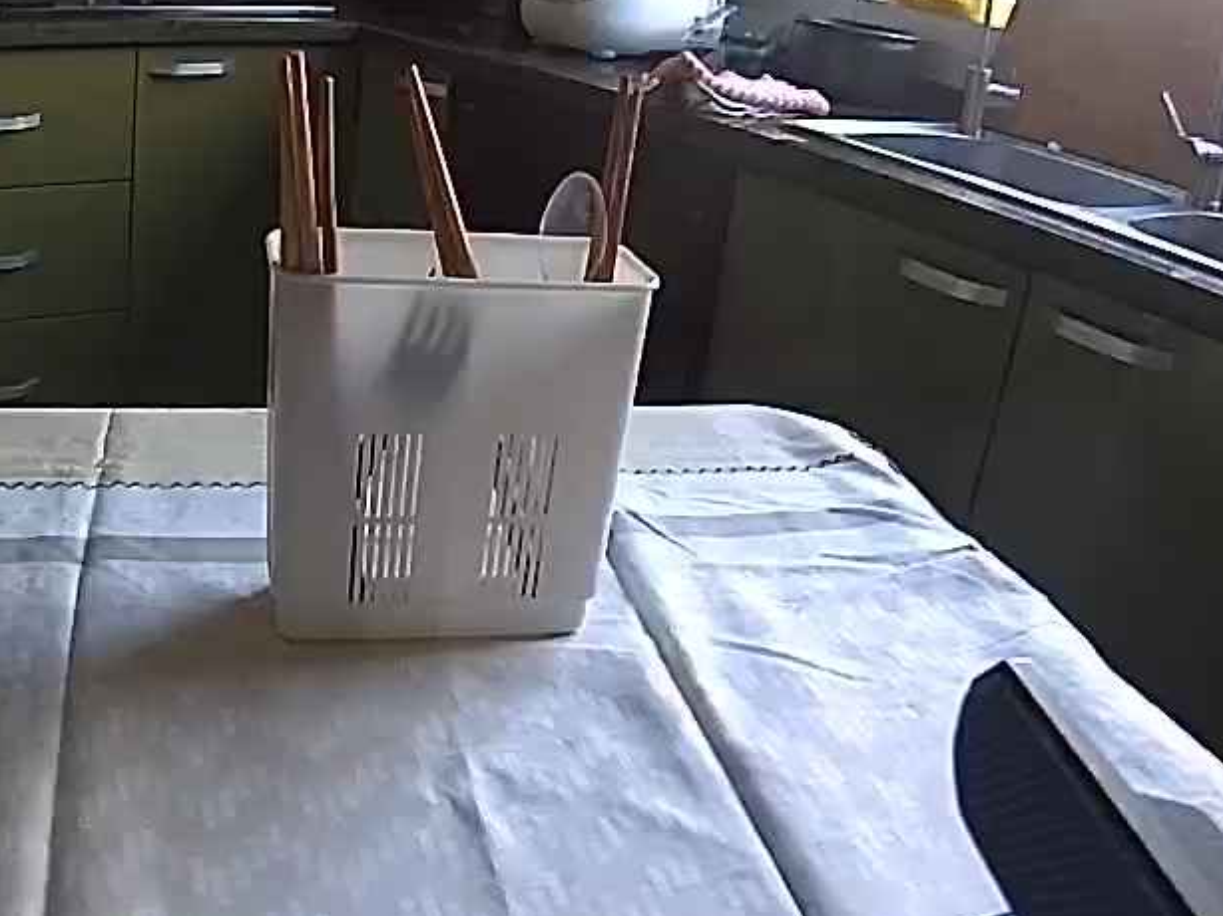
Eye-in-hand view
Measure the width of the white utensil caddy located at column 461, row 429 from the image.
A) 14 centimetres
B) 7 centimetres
A
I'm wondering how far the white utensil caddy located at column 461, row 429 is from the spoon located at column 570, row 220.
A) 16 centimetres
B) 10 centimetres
B
